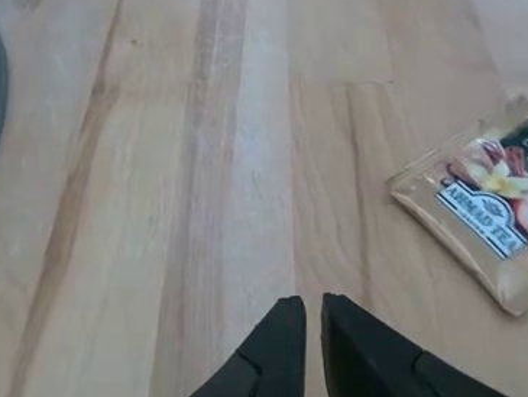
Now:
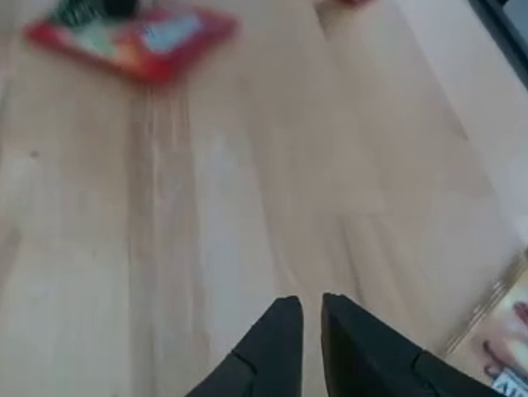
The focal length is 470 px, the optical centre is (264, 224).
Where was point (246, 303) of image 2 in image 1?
[264, 132]
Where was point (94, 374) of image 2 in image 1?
[153, 165]
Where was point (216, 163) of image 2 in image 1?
[259, 45]
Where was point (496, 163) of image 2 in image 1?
[505, 45]
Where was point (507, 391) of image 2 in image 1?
[453, 194]
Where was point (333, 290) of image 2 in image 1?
[331, 127]
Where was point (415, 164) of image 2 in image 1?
[426, 46]
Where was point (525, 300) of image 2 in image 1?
[495, 140]
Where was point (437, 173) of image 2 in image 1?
[444, 52]
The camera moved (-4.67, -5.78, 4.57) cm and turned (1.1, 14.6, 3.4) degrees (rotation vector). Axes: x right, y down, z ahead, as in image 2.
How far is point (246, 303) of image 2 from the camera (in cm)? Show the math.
Match in image 1: (264, 132)
Lens distortion: small
With the camera's turn undone = (264, 132) rotated by (-1.1, -14.6, -3.4) degrees = (136, 142)
Shift in y = 142 - 303 = -161 px
Pixels from centre = 142 - 224 = -82 px
Depth = (focal length * move down - pixels from centre * move ahead) / shift = (470 * (-5.78) - (-82) * 4.57) / (-161) = (-2716.6 - (-374.74)) / (-161) = -2341.86 / (-161) = 14.5 cm
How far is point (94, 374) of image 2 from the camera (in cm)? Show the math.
Match in image 1: (153, 165)
Lens distortion: small
With the camera's turn undone = (153, 165) rotated by (-1.1, -14.6, -3.4) degrees = (12, 180)
Shift in y = 180 - 374 = -194 px
Pixels from centre = 180 - 224 = -44 px
Depth = (focal length * move down - pixels from centre * move ahead) / shift = (470 * (-5.78) - (-44) * 4.57) / (-194) = (-2716.6 - (-201.08)) / (-194) = -2515.52 / (-194) = 13.0 cm
